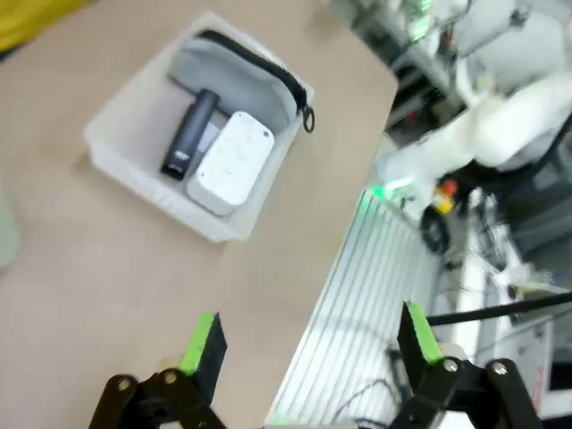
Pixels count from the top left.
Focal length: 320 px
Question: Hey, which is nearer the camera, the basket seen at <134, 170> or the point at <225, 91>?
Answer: The basket seen at <134, 170>.

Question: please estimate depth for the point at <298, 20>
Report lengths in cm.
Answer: 65.4 centimetres.

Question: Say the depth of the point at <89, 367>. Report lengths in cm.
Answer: 28.8 centimetres.

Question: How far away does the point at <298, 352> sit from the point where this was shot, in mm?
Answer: 589 millimetres.

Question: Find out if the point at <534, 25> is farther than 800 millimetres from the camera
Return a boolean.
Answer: True

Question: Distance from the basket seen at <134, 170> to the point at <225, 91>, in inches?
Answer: 7.8 inches.

